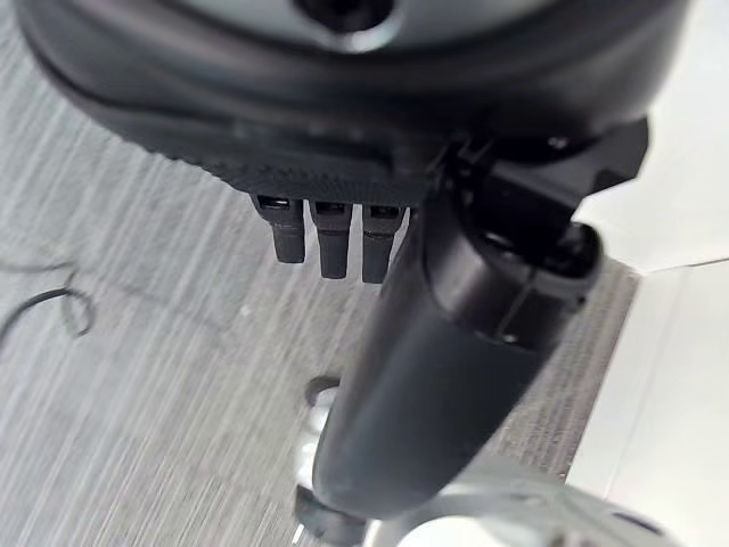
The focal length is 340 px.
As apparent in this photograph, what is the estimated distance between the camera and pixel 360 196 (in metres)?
0.08

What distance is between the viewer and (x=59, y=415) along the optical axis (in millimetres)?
567

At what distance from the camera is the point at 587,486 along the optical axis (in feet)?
1.88

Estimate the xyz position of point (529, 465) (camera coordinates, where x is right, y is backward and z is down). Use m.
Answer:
(0.262, -0.606, 0.313)

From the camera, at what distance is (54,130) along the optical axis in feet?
1.92

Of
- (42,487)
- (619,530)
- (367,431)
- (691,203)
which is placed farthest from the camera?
(42,487)

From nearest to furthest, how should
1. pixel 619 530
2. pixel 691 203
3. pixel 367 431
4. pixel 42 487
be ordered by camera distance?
pixel 367 431
pixel 619 530
pixel 691 203
pixel 42 487

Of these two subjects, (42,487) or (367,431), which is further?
(42,487)

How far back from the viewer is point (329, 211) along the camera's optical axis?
0.12 m

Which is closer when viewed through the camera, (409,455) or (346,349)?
(409,455)

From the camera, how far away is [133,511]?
575mm

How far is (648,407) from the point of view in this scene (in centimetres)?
52.3

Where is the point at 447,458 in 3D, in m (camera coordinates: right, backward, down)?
(0.013, -0.069, 0.034)

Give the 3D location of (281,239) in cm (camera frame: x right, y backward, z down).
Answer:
(-4.3, -14.8, -2.1)

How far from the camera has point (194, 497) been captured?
1.919 ft

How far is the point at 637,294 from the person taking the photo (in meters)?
0.64

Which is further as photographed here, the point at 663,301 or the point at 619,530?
the point at 663,301

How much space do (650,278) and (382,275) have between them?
26.97 inches

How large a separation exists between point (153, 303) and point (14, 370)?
9.70 inches

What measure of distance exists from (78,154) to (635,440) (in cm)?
102.2

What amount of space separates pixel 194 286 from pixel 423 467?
0.62m

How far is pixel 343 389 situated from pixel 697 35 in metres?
0.35

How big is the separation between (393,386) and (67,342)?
2.411 ft
